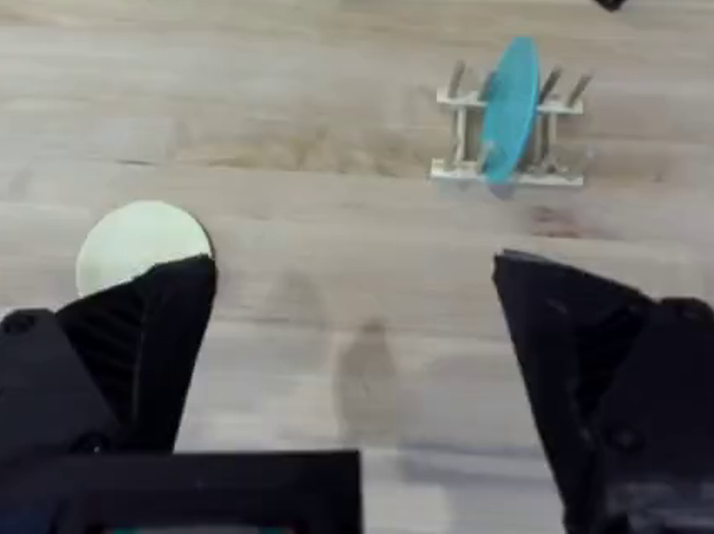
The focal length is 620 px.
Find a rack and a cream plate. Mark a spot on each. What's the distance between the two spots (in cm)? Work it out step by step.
Rack: pixel (461, 136), depth ≈ 53.2 cm
Cream plate: pixel (133, 240), depth ≈ 53.1 cm
Gap in the image plane ≈ 29.7 cm
Depth gap = 53.2 − 53.1 = 0.1 cm
Total distance = √(gap in the image plane² + depth gap²) = √(29.7² + 0.1²) = 29.7 cm
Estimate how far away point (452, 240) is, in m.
0.520
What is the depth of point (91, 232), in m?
0.534
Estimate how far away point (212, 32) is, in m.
0.581
